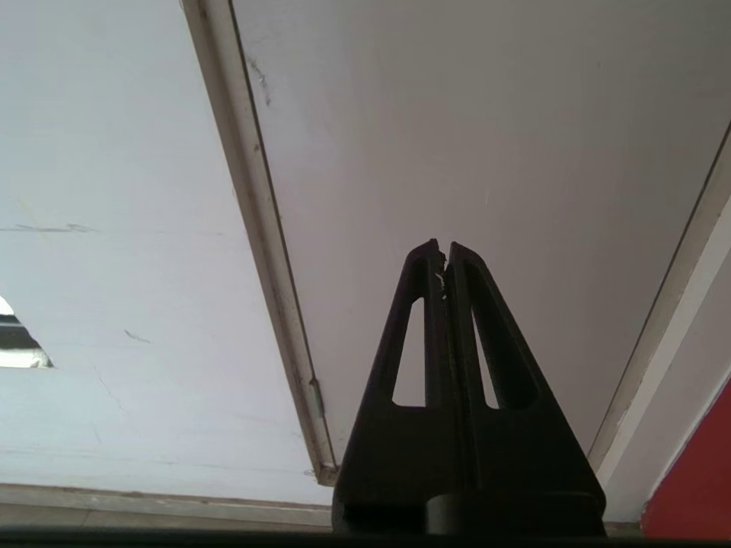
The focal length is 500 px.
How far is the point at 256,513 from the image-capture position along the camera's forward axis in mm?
1131

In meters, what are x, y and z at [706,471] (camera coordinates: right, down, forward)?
(0.523, 0.303, 0.717)

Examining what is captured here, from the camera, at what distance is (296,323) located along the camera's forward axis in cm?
76.5

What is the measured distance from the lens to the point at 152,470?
1.081m

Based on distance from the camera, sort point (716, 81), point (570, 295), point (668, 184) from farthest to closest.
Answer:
point (570, 295) → point (668, 184) → point (716, 81)

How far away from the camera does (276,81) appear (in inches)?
20.67

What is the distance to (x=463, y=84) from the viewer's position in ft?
1.641

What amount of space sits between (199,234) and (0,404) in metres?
0.662

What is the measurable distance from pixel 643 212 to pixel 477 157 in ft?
0.696

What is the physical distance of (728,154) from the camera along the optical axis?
50.7cm

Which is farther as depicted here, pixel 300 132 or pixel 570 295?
pixel 570 295

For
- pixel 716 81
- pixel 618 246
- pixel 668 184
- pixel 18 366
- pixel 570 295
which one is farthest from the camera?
pixel 18 366

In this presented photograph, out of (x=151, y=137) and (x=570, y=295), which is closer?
(x=151, y=137)

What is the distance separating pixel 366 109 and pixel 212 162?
0.600 ft

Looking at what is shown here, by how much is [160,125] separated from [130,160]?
0.212ft

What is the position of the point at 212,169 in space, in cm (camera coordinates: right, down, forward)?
(-17.1, -11.8, 57.2)

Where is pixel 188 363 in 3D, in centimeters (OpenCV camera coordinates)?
(-28.3, 14.4, 81.6)

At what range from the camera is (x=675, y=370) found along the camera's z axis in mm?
680

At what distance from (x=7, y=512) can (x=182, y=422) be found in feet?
2.199

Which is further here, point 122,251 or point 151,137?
point 122,251

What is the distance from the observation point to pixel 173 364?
82.4 centimetres

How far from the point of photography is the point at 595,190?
0.554 m

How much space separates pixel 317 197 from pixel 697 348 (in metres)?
0.550
